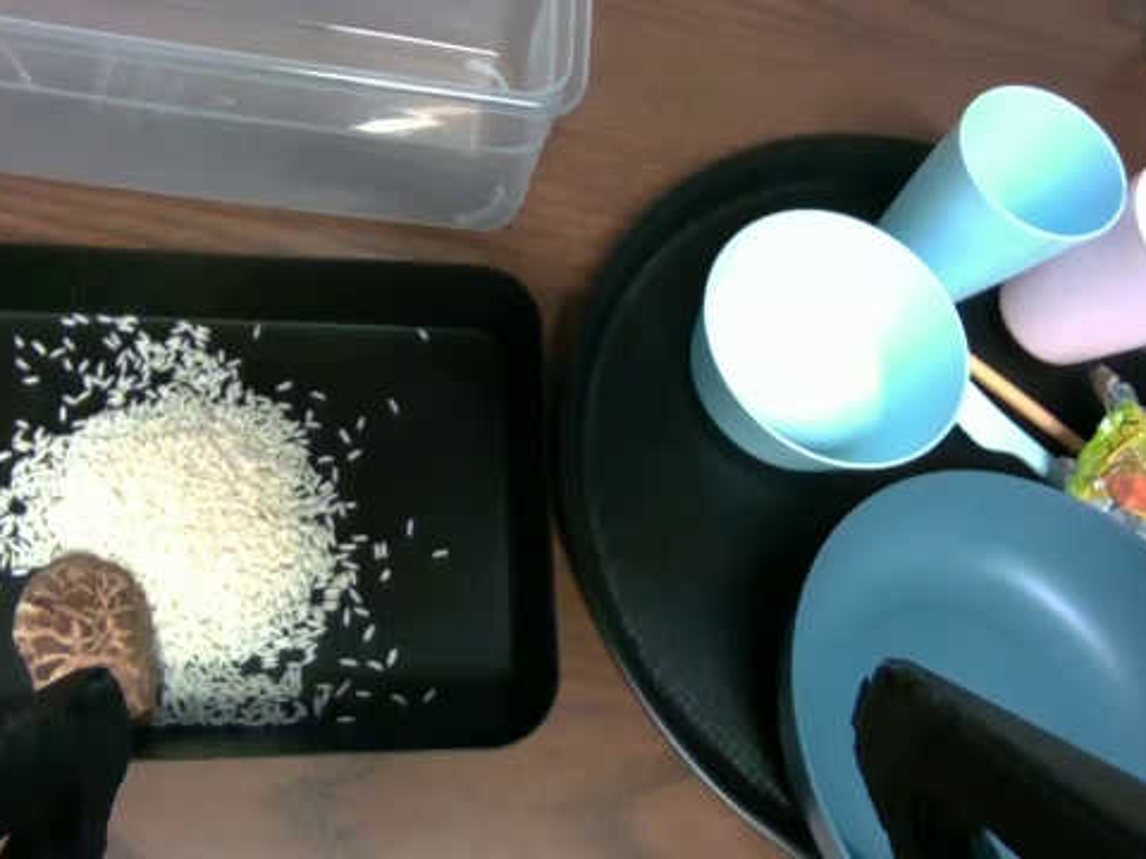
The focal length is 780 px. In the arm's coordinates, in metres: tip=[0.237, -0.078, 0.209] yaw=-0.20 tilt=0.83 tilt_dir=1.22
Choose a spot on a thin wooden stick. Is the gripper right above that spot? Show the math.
Thin wooden stick: pixel (984, 373)
Going straight down, the gripper lands at: (398, 713)
Offset right in the image ≈ 0.276 m
Offset up in the image ≈ 0.160 m
Image right, in the arm's axes = (cos(yaw), sin(yaw)) = (cos(-0.20), sin(-0.20)) = (0.980, -0.199)
Image up, in the arm's axes = (-sin(yaw), cos(yaw)) = (0.199, 0.980)
Move = offset right × image right + offset up × image up = 0.276 × (0.980, -0.199) + 0.160 × (0.199, 0.980) = (0.302, 0.102) m
New position = tip + move = (0.237, -0.078) + (0.302, 0.102) = (0.539, 0.024) m
Distance to move = √(0.302² + 0.102²) = 0.319 m
Lined up (within 0.02 m)? 0.319 ≥ 0.02, so no
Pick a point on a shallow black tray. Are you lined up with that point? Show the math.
Shallow black tray: pixel (698, 526)
Going straight down, the gripper lands at: (398, 713)
Offset right in the image ≈ 0.125 m
Offset up in the image ≈ 0.078 m
Image right, in the arm's axes = (cos(yaw), sin(yaw)) = (cos(-0.20), sin(-0.20)) = (0.980, -0.199)
Image up, in the arm's axes = (-sin(yaw), cos(yaw)) = (0.199, 0.980)
Move = offset right × image right + offset up × image up = 0.125 × (0.980, -0.199) + 0.078 × (0.199, 0.980) = (0.138, 0.052) m
New position = tip + move = (0.237, -0.078) + (0.138, 0.052) = (0.375, -0.026) m
Distance to move = √(0.138² + 0.052²) = 0.147 m
Lined up (within 0.02 m)? 0.147 ≥ 0.02, so no
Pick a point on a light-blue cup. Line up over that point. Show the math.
Light-blue cup: pixel (1018, 146)
Going straight down, the gripper lands at: (398, 713)
Offset right in the image ≈ 0.263 m
Offset up in the image ≈ 0.244 m
Image right, in the arm's axes = (cos(yaw), sin(yaw)) = (cos(-0.20), sin(-0.20)) = (0.980, -0.199)
Image up, in the arm's axes = (-sin(yaw), cos(yaw)) = (0.199, 0.980)
Move = offset right × image right + offset up × image up = 0.263 × (0.980, -0.199) + 0.244 × (0.199, 0.980) = (0.306, 0.187) m
New position = tip + move = (0.237, -0.078) + (0.306, 0.187) = (0.543, 0.109) m
Distance to move = √(0.306² + 0.187²) = 0.359 m
Lined up to begin with (within 0.02 m)? 0.359 ≥ 0.02, so no
